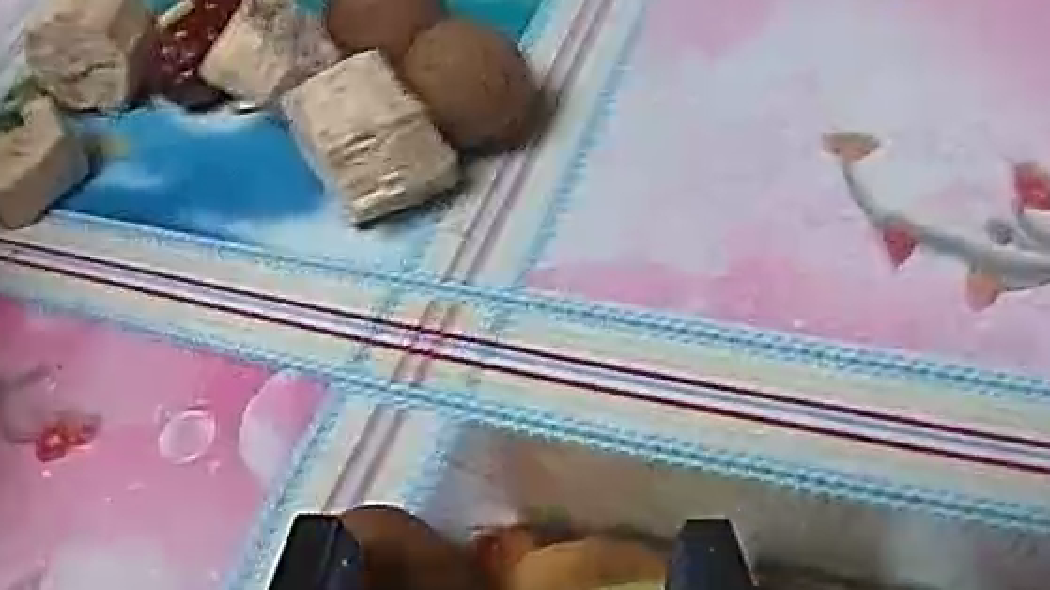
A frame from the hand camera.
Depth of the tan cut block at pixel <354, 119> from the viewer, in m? approximately 0.18 m
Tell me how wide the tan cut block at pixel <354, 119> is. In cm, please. approximately 2 cm
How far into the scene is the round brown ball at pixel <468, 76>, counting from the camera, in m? approximately 0.19 m
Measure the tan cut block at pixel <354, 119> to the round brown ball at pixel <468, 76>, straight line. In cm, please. approximately 2 cm
